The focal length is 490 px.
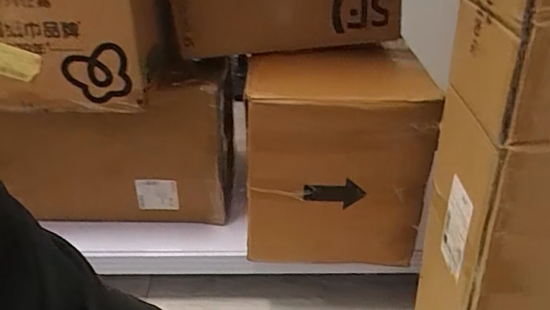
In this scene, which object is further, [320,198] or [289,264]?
[289,264]

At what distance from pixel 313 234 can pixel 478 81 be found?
0.389 metres

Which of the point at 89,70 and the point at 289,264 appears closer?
the point at 89,70

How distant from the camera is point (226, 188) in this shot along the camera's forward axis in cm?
97.9

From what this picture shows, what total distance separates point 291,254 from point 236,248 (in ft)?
0.372

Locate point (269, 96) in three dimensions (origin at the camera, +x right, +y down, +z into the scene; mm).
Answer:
(-9, -89, 748)

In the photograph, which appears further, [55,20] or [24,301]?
[55,20]

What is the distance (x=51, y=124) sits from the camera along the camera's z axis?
3.041ft

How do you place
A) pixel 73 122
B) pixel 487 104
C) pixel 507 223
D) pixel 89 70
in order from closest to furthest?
pixel 507 223
pixel 487 104
pixel 89 70
pixel 73 122

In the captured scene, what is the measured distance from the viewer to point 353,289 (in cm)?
103.1

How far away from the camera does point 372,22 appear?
2.683 ft

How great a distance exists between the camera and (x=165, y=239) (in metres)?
0.964

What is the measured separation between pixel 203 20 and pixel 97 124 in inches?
18.22

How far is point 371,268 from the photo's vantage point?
91.9cm

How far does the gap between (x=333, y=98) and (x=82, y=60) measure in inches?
15.00

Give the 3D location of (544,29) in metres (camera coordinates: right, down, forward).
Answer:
(0.237, -0.111, 0.431)

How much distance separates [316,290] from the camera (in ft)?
3.386

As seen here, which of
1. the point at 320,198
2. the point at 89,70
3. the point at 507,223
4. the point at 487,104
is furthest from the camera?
the point at 320,198

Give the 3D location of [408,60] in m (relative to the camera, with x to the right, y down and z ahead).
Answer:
(0.231, -0.164, 0.848)

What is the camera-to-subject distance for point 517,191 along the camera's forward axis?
0.511 metres

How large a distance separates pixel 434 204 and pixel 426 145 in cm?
10.1

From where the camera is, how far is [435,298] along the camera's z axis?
2.583 feet

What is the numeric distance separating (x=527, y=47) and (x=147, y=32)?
623mm
